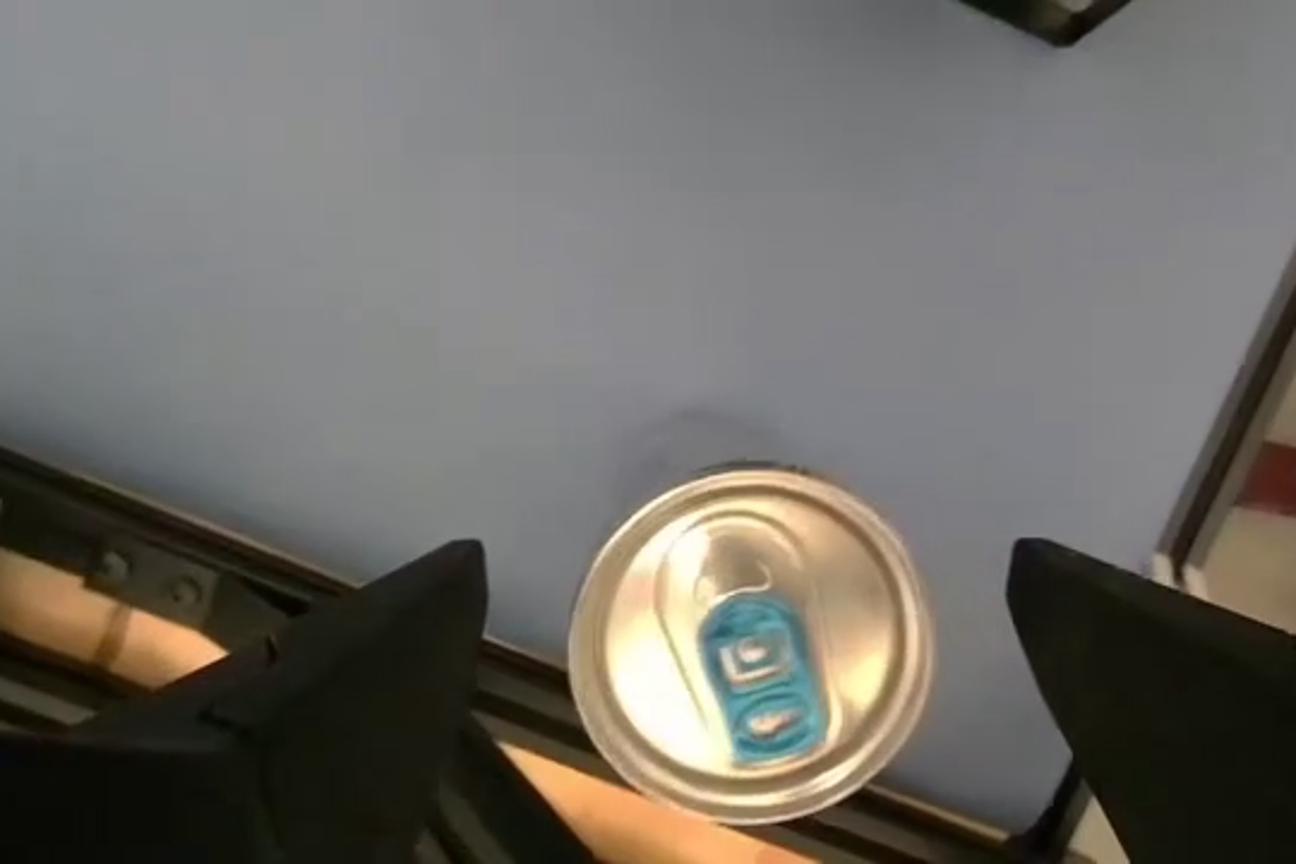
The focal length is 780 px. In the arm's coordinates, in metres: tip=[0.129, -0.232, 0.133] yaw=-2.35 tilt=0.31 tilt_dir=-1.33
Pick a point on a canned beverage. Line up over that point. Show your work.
Canned beverage: at (747, 646)
Going straight down, the gripper lands at: (637, 464)
Offset right in the picture ~ 0.005 m
Offset up in the picture ~ -0.018 m
Picture right, in the arm's axes = (cos(yaw), sin(yaw)) = (cos(-2.35), sin(-2.35)) = (-0.703, -0.711)
Picture up, in the arm's axes = (-sin(yaw), cos(yaw)) = (0.711, -0.703)
Move = offset right * picture right + offset up * picture up = 0.005 * (-0.703, -0.711) + (-0.018) * (0.711, -0.703) = (-0.016, 0.009) m
Target = tip + move = (0.129, -0.232) + (-0.016, 0.009) = (0.113, -0.223) m
Distance to move = sqrt((-0.016)**2 + 0.009**2) = 0.018 m
Lined up before the move (within 0.02 m)? 0.018 < 0.02, so yes
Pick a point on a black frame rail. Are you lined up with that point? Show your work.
Black frame rail: at (142, 577)
Going straight down, the gripper lands at: (637, 464)
Offset right in the picture ~ -0.142 m
Offset up in the picture ~ -0.029 m
Picture right, in the arm's axes = (cos(yaw), sin(yaw)) = (cos(-2.35), sin(-2.35)) = (-0.703, -0.711)
Picture up, in the arm's axes = (-sin(yaw), cos(yaw)) = (0.711, -0.703)
Move = offset right * picture right + offset up * picture up = -0.142 * (-0.703, -0.711) + (-0.029) * (0.711, -0.703) = (0.079, 0.121) m
Target = tip + move = (0.129, -0.232) + (0.079, 0.121) = (0.208, -0.111) m
Distance to move = sqrt(0.079**2 + 0.121**2) = 0.145 m
Lined up (within 0.02 m)? 0.145 >= 0.02, so no
